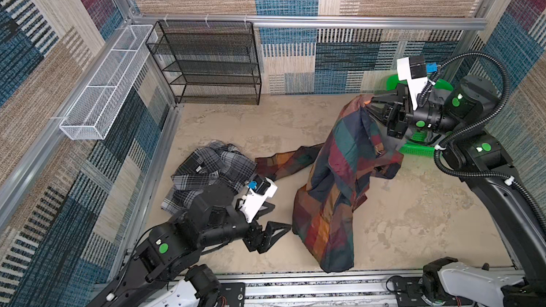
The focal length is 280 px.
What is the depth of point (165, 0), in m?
0.92
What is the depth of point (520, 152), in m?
0.83
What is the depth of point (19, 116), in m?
0.57
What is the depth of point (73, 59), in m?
0.72
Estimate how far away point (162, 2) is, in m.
0.93
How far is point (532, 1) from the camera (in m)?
0.77
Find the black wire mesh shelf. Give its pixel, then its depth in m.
(201, 62), 1.131 m
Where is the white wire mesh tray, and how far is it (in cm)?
(93, 115), 71.7 cm
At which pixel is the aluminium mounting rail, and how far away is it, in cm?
(409, 298), 74.2 cm
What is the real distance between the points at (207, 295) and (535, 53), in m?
1.05
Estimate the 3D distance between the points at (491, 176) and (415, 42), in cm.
76.7
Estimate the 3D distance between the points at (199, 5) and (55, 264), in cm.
82.0
